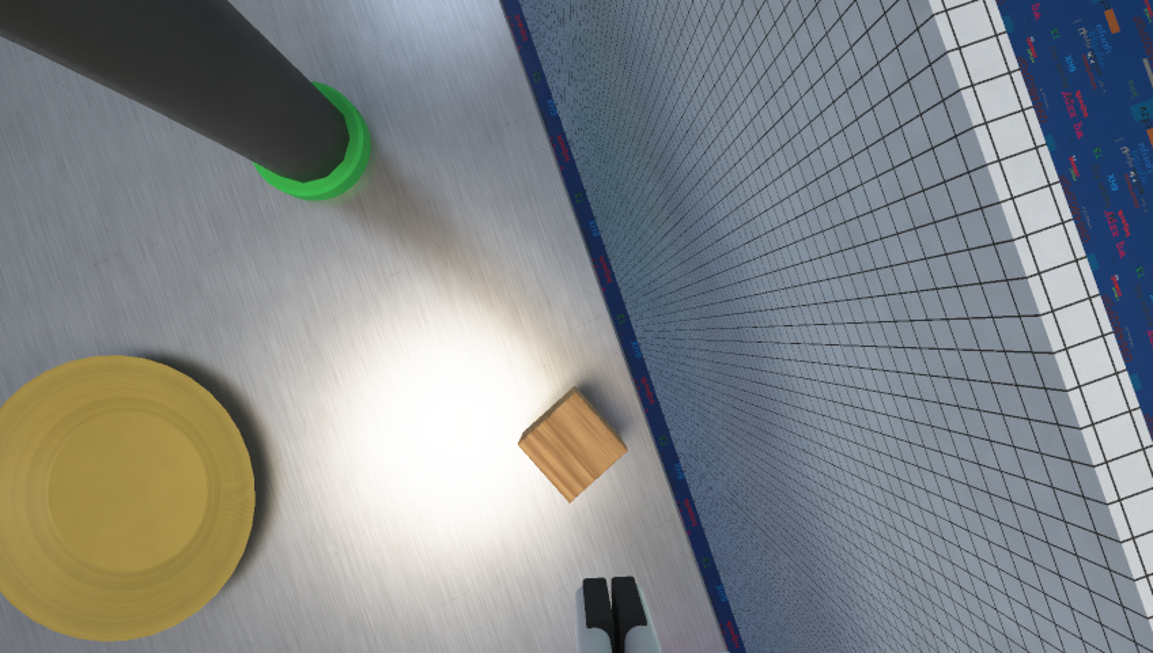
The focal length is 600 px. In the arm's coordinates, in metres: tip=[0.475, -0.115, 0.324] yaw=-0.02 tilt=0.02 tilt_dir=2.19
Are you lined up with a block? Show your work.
Block: at (571, 444)
Going straight down, the gripper lands at: (581, 429)
Error right in the picture ~ -0.007 m
Error up in the picture ~ -0.010 m
Picture right, in the arm's axes = (cos(yaw), sin(yaw)) = (cos(-0.02), sin(-0.02)) = (1.000, -0.020)
Picture up, in the arm's axes = (-sin(yaw), cos(yaw)) = (0.020, 1.000)
Move = error right * picture right + error up * picture up = -0.007 * (1.000, -0.020) + (-0.010) * (0.020, 1.000) = (-0.007, -0.010) m
New position = tip + move = (0.475, -0.115) + (-0.007, -0.010) = (0.468, -0.125) m
Length of the move = sqrt((-0.007)**2 + (-0.010)**2) = 0.012 m
Lined up (within 0.02 m)? 0.012 < 0.02, so yes
